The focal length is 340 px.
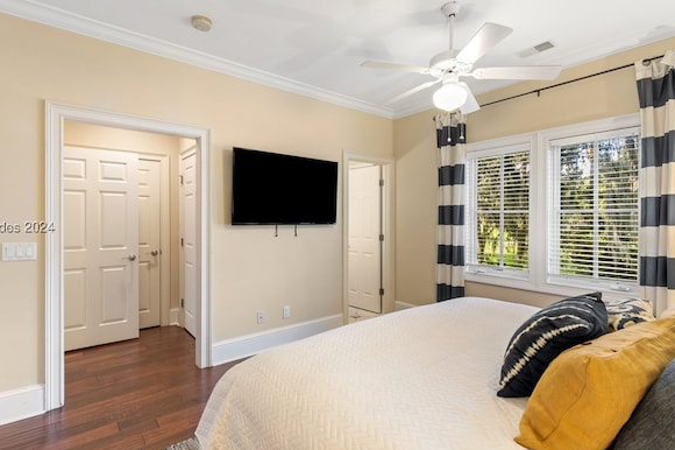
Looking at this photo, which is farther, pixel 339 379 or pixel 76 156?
pixel 76 156

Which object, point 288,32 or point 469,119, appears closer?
point 288,32

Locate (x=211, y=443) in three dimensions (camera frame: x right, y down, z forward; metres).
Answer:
(-0.50, 0.87, 1.36)

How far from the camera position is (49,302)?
2368 millimetres

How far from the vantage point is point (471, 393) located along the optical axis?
120cm

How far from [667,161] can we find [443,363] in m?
2.41

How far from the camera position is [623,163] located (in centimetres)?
285

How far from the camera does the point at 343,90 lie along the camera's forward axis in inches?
149

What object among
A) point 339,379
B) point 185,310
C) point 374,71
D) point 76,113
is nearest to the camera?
point 339,379

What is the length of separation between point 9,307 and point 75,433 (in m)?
0.93

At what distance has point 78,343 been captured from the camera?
346 cm

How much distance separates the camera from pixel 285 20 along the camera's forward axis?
247 cm

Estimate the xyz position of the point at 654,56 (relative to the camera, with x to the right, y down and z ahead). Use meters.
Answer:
(2.40, -1.27, 2.62)

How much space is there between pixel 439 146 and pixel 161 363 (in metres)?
3.63

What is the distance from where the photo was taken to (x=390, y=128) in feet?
14.9

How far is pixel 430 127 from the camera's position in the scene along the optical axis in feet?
13.6

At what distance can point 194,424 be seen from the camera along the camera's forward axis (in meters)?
2.23

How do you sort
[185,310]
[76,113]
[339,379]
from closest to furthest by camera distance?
[339,379] → [76,113] → [185,310]

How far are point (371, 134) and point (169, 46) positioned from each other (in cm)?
238

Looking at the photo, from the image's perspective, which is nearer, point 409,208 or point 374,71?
point 374,71

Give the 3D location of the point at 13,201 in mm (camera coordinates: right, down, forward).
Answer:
(-2149, -158, 2276)

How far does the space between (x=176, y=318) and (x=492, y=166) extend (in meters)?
4.18

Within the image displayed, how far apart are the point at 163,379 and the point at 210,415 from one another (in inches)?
66.8
